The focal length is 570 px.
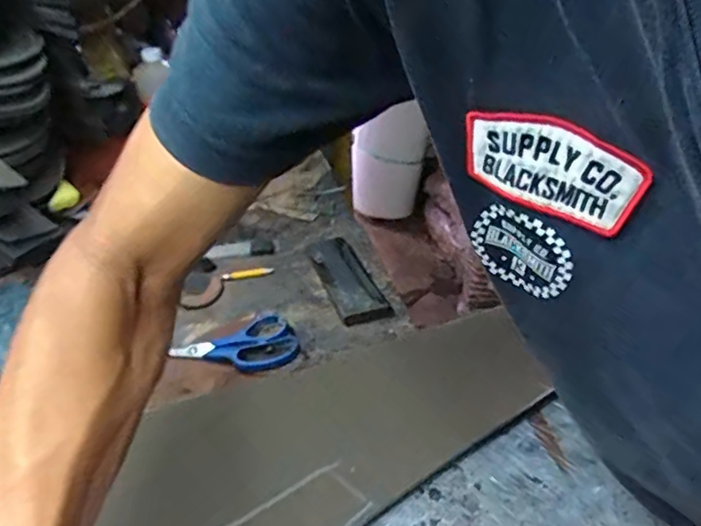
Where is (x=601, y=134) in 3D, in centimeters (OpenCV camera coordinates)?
(10.3, -5.3, 23.4)

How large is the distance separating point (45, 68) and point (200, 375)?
47.4 centimetres

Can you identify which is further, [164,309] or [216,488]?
[216,488]

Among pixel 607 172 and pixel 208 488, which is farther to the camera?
pixel 208 488

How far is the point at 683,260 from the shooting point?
24.0 centimetres

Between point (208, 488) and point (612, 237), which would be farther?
point (208, 488)

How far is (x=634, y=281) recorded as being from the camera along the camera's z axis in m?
0.262

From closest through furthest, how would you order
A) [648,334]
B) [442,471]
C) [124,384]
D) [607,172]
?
[607,172] → [648,334] → [124,384] → [442,471]

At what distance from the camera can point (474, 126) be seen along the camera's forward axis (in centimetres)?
26.1

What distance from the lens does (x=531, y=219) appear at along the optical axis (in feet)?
0.904

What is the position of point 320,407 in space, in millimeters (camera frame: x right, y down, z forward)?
(-27, 128, 502)

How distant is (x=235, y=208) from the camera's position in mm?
300

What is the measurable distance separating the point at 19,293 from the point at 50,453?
51.4 cm

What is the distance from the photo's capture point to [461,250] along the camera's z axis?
6.173 feet

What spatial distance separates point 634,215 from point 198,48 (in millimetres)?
207

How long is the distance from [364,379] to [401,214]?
1.800 meters

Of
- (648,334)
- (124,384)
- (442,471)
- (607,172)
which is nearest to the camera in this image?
(607,172)

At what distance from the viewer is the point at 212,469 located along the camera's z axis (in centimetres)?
45.6

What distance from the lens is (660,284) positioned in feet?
0.833

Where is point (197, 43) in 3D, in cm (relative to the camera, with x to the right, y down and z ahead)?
(-6.9, -9.9, 25.9)

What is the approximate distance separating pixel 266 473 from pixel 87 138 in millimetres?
672

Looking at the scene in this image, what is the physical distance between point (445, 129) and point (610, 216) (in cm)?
8.4

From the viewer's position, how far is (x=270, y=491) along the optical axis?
46.3cm
